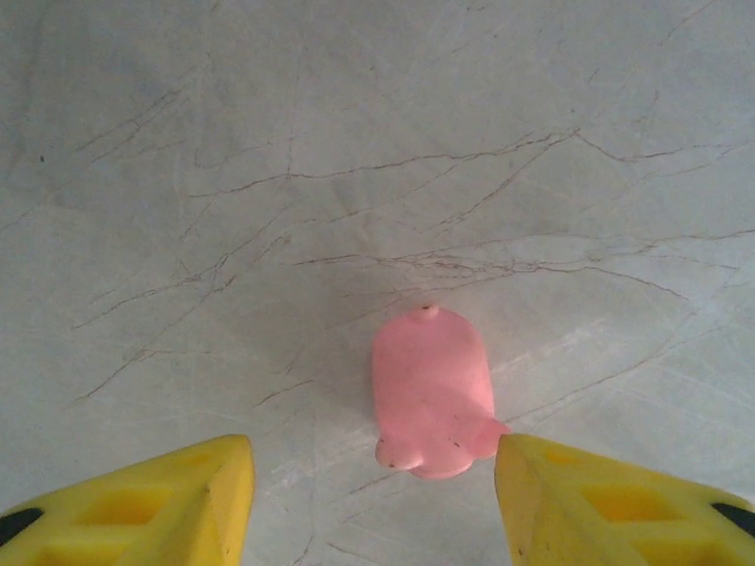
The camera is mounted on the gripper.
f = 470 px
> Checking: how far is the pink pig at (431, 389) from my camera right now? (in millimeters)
116
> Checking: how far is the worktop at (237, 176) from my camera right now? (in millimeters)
123
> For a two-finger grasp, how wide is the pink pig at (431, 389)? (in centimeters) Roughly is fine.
3
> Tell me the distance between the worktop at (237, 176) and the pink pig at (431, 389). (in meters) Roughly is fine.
0.08
